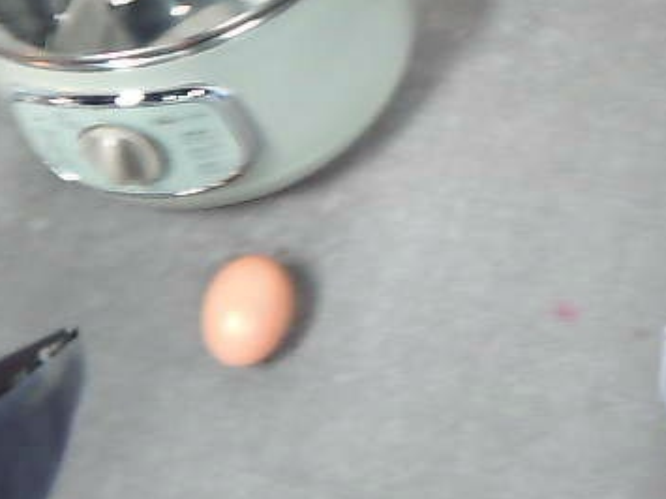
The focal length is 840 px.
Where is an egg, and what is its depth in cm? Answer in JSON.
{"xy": [248, 314], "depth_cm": 41.1}
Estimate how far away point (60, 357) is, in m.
0.12
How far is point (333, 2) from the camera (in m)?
0.40
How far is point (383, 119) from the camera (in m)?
0.51
